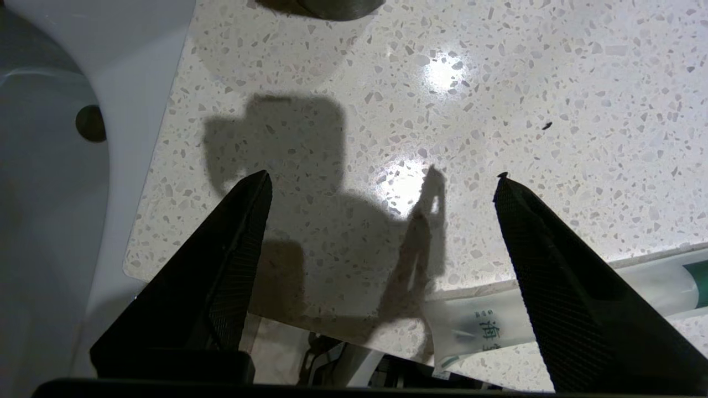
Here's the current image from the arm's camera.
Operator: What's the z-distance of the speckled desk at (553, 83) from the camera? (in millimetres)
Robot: Roughly 185 mm from the viewpoint.
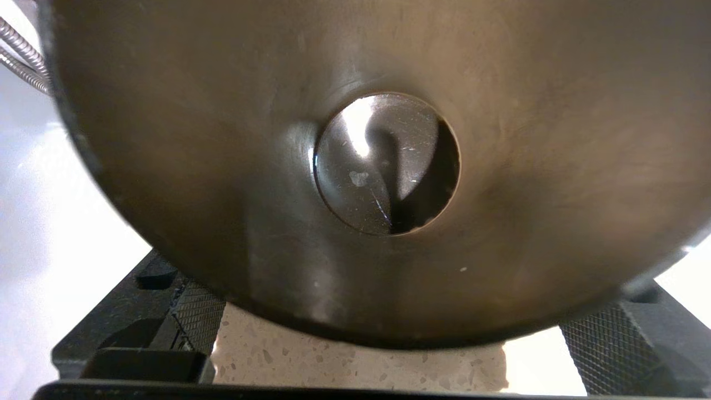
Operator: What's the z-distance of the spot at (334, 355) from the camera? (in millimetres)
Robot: Roughly 143 mm from the viewpoint.
